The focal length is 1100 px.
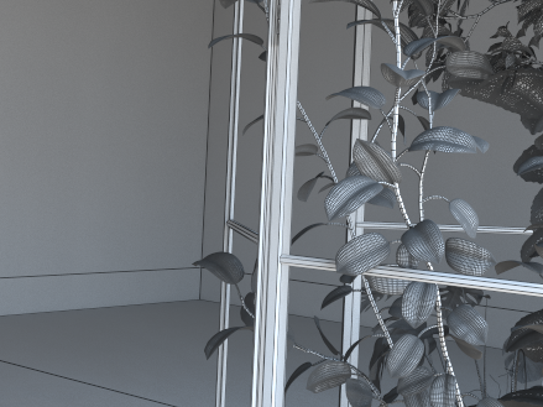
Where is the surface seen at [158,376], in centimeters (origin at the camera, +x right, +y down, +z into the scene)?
(-70, 107, 692)

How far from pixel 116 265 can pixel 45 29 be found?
2.25 meters

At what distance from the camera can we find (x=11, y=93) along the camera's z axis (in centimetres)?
913

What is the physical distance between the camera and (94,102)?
9784 mm

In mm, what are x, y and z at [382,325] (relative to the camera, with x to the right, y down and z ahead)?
(272, 298, 2712)

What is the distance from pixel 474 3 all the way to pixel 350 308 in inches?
229

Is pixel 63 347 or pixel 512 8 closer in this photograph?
pixel 63 347

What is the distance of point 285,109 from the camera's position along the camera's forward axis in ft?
7.78

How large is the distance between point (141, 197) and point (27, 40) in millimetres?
1890

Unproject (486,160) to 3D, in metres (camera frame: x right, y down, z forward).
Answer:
(1.72, -0.35, 8.74)

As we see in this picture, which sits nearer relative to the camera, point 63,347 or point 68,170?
point 63,347

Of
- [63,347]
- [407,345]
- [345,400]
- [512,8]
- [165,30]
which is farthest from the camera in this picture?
[165,30]

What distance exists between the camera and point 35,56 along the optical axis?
928cm

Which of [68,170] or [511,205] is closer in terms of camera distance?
[511,205]

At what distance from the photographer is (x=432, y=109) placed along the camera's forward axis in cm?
221

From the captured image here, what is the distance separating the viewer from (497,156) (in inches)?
341

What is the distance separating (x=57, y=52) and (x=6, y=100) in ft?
2.19

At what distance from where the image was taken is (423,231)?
6.88 feet

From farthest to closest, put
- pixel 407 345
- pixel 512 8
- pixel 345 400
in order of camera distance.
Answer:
pixel 512 8
pixel 345 400
pixel 407 345

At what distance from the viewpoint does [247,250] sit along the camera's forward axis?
1048 cm

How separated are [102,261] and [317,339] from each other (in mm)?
2337

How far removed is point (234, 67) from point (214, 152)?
7591mm

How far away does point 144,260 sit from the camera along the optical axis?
1034 cm
